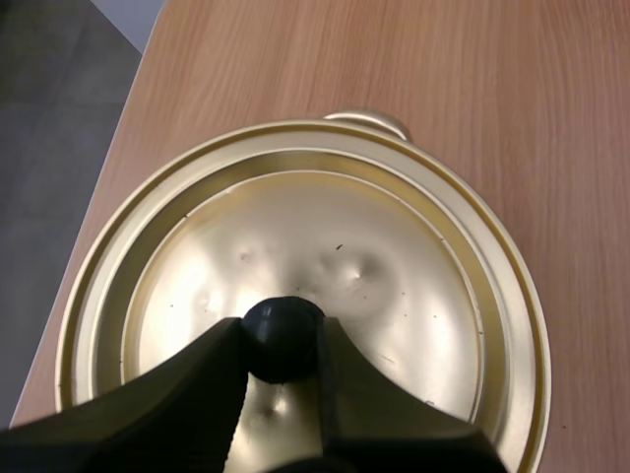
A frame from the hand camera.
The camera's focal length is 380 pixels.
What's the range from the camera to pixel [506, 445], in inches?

4.6 inches

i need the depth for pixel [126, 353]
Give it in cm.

14.7 centimetres

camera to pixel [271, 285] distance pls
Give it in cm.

14.8 centimetres

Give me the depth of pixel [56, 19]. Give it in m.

1.541 metres

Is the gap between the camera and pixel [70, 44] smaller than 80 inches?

yes

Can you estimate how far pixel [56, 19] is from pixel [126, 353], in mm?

1950 millimetres

